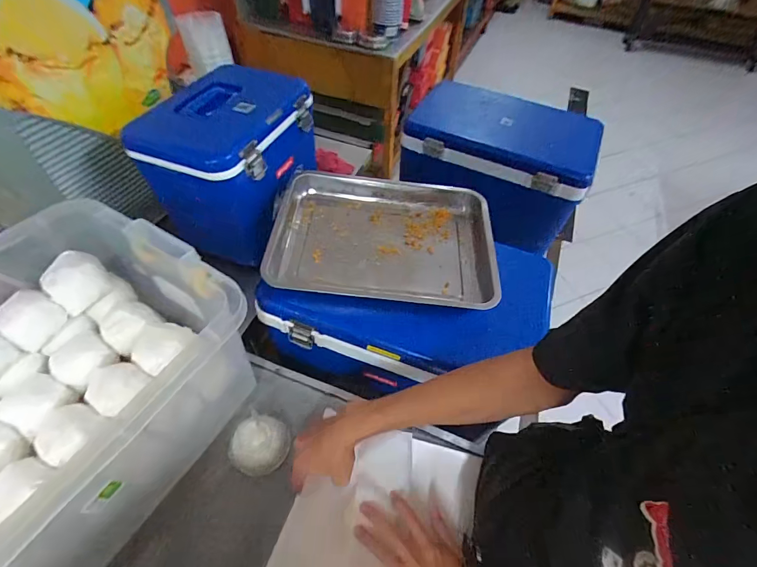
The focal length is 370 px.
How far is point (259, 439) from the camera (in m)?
0.555
